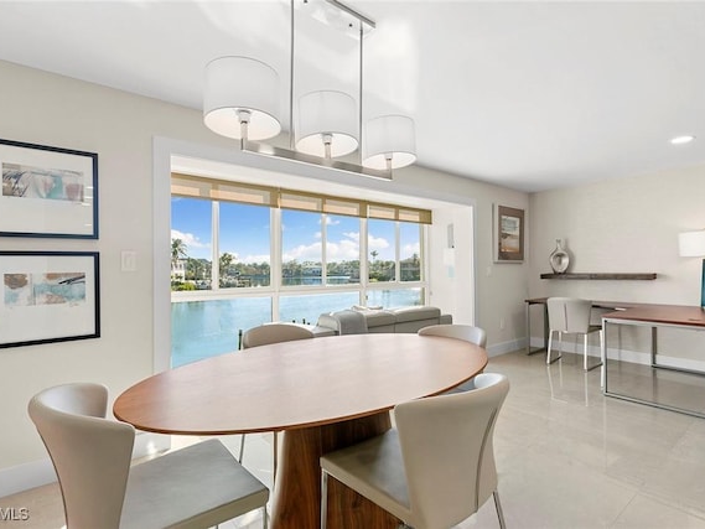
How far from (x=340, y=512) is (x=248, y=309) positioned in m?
3.13

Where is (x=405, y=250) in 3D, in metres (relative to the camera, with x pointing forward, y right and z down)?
(5.79, 0.83, -0.21)

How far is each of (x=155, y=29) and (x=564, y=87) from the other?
2.31 m

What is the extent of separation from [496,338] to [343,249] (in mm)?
2377

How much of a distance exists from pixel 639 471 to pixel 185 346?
12.7ft

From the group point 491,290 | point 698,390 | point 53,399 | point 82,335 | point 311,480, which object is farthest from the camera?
point 491,290

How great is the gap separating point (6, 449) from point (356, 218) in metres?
4.18

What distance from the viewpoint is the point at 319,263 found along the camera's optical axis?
4.85m

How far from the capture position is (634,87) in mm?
2332

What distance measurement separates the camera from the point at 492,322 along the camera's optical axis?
4.95m

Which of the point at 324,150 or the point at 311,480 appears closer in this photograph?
the point at 311,480

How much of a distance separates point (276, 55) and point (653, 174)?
473cm

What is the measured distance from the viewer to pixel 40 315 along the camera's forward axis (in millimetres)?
1959

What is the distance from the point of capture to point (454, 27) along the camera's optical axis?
171cm

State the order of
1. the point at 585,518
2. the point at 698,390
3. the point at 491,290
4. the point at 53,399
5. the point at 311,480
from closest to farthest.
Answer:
the point at 53,399 → the point at 311,480 → the point at 585,518 → the point at 698,390 → the point at 491,290

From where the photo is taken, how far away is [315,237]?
485 cm

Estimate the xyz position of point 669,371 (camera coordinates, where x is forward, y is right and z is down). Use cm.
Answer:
(424, 354, 119)

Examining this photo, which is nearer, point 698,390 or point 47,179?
point 47,179

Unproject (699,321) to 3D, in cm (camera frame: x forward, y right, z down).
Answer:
(296, 270, 45)

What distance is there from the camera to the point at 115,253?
2.20 m

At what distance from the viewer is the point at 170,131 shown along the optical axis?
241cm

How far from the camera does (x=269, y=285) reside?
4384 mm

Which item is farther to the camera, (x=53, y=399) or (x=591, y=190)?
(x=591, y=190)
